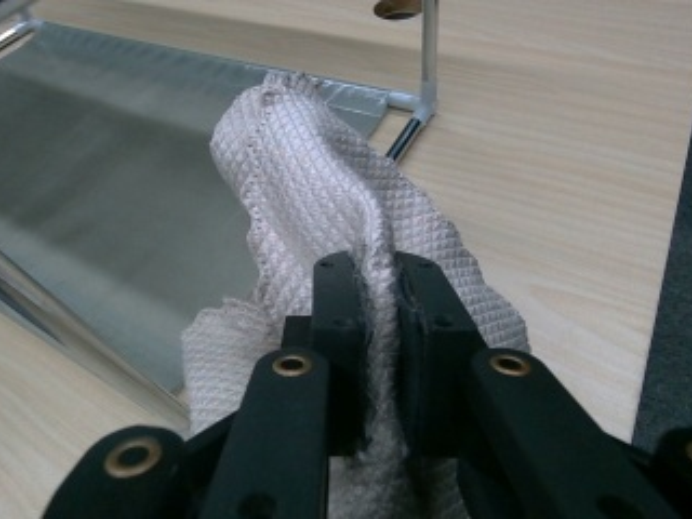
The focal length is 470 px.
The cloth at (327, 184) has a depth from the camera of 11.2 centimeters.
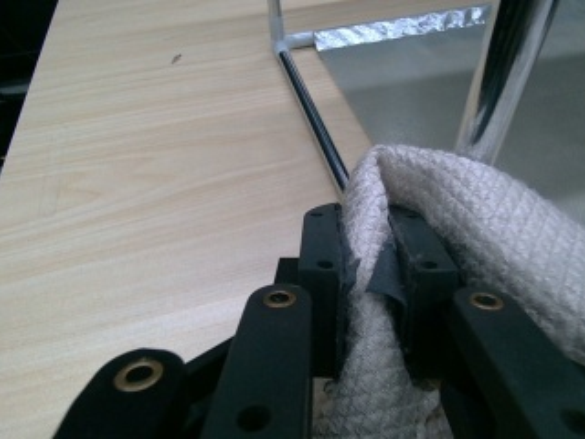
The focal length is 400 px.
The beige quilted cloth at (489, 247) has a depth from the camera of 9.0 centimeters.
